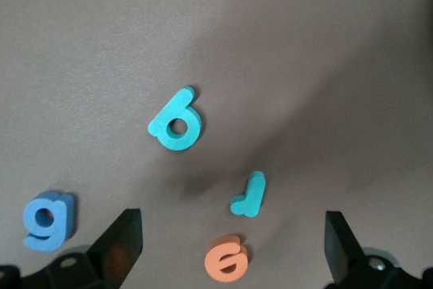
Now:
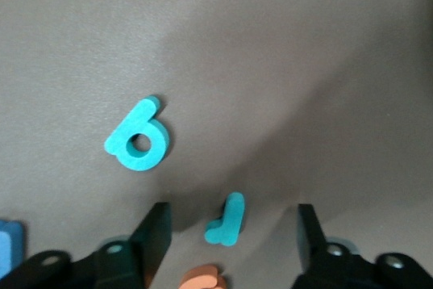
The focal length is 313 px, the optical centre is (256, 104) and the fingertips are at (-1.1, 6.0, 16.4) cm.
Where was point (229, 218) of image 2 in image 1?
[252, 193]
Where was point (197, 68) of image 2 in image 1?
[227, 63]
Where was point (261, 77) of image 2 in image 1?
[281, 72]
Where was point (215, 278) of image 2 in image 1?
[239, 246]
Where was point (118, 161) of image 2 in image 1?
[158, 142]
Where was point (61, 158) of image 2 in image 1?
[109, 139]
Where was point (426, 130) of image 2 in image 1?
[423, 119]
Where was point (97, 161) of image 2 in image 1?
[139, 142]
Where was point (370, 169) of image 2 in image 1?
[373, 152]
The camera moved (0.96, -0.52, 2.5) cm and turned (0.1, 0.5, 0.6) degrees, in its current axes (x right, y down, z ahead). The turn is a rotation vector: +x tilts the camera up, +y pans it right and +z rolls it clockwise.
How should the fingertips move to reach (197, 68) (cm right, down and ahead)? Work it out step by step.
Match in image 1: (227, 63)
Lens distortion: small
With the camera's turn undone = (227, 63) rotated by (-0.1, -0.5, -0.6) degrees = (224, 64)
Parallax in x = 224 - 197 = 27 px
Pixels from centre = 224 - 256 = -32 px
Depth = (focal length * move right - pixels from centre * move ahead) / parallax = (313 * 0.96 - (-32) * 2.5) / 27 = (300.48 - (-80)) / 27 = 380.48 / 27 = 14.1 cm
Right of the camera = (x - centre x) * depth / focal length = (197 - 256) * 14.1 / 313 = -2.7 cm
Down from the camera = (y - centre y) * depth / focal length = (68 - 104) * 14.1 / 313 = -1.6 cm
Offset = (right, down, depth) - fingertips = (-2.7, -1.6, 14.1) - (-1.1, 6.0, 16.4) = (-1.6, -7.6, -2.3) cm
Between the fingers? no
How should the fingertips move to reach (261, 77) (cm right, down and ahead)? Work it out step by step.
Match in image 1: (281, 72)
Lens distortion: small
With the camera's turn undone = (281, 72) rotated by (-0.1, -0.5, -0.6) degrees = (278, 72)
Parallax in x = 278 - 261 = 17 px
Pixels from centre = 278 - 256 = 22 px
Depth = (focal length * move right - pixels from centre * move ahead) / parallax = (313 * 0.96 - 22 * 2.5) / 17 = (300.48 - 55) / 17 = 245.48 / 17 = 14.4 cm
Right of the camera = (x - centre x) * depth / focal length = (261 - 256) * 14.4 / 313 = 0.2 cm
Down from the camera = (y - centre y) * depth / focal length = (77 - 104) * 14.4 / 313 = -1.2 cm
Offset = (right, down, depth) - fingertips = (0.2, -1.2, 14.4) - (-1.1, 6.0, 16.4) = (1.3, -7.2, -2.0) cm
Between the fingers? no
